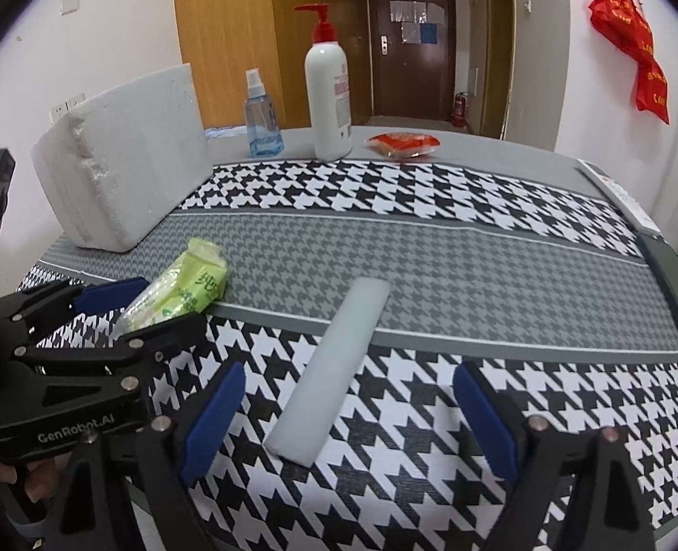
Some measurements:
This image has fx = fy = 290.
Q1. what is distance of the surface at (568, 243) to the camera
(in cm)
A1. Around 19.1 centimetres.

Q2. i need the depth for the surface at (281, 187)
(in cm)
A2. Around 28.9 centimetres.

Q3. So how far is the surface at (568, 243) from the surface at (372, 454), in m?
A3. Around 0.229 metres.

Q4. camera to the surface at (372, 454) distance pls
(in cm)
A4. Around 10.5 centimetres.

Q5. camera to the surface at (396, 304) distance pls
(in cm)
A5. Around 16.4 centimetres.

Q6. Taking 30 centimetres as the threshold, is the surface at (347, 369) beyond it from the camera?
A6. No.

